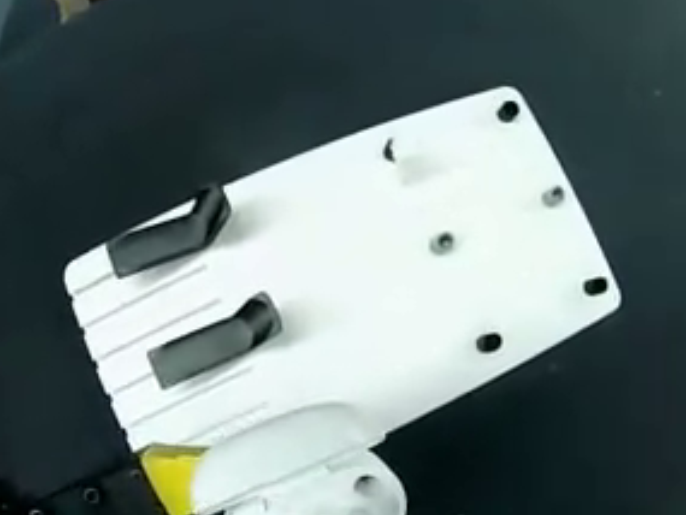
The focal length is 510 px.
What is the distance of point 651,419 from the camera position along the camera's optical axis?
280 mm

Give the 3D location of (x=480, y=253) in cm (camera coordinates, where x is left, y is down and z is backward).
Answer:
(-7.8, -0.3, -28.2)

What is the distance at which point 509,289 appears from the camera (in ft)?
0.917

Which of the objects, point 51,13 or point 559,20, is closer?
point 559,20

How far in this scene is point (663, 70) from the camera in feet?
1.123

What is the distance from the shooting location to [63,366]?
25.5 cm

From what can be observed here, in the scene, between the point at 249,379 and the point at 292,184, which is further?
the point at 292,184

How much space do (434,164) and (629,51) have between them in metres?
0.217

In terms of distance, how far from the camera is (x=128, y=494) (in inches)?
4.57

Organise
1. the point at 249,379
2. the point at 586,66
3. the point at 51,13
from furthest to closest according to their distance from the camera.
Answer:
1. the point at 51,13
2. the point at 586,66
3. the point at 249,379

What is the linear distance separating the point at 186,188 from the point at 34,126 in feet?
0.407

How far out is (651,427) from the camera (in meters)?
0.279

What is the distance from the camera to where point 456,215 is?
0.938 feet

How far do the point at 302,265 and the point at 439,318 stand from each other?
80mm

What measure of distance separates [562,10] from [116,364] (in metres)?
0.397

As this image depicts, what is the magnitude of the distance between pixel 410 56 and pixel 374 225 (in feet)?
0.405

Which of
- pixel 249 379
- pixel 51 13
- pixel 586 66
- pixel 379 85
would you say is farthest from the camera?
pixel 51 13

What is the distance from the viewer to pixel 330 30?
0.315 metres

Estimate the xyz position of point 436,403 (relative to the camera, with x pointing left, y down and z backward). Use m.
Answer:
(-0.051, 0.078, -0.263)

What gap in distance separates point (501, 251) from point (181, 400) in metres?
0.197

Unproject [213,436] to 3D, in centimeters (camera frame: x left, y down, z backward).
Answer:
(6.9, 9.2, -24.9)

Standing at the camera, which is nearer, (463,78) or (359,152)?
(359,152)

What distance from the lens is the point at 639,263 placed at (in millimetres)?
300
